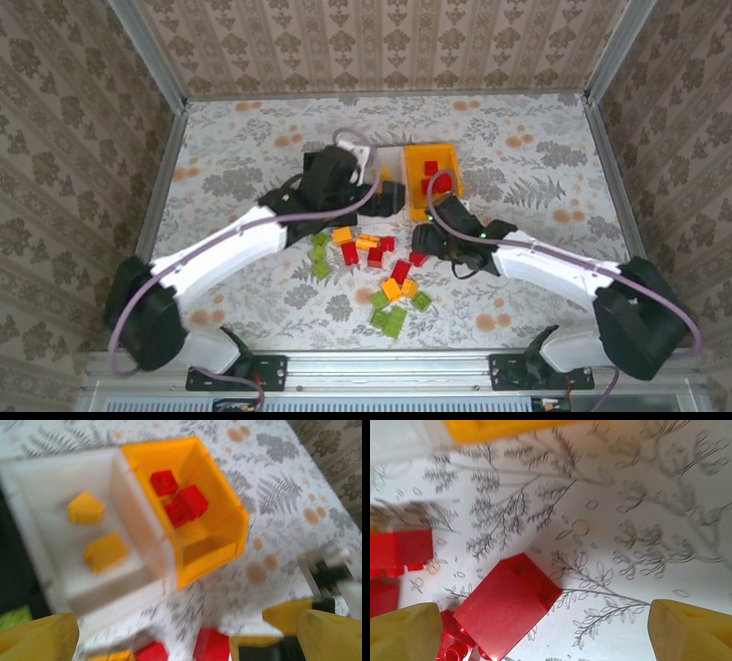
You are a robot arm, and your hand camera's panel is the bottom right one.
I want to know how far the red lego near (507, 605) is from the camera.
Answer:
roughly 12.8 cm
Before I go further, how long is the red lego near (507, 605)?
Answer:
roughly 4.8 cm
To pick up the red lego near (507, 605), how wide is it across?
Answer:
roughly 3.1 cm
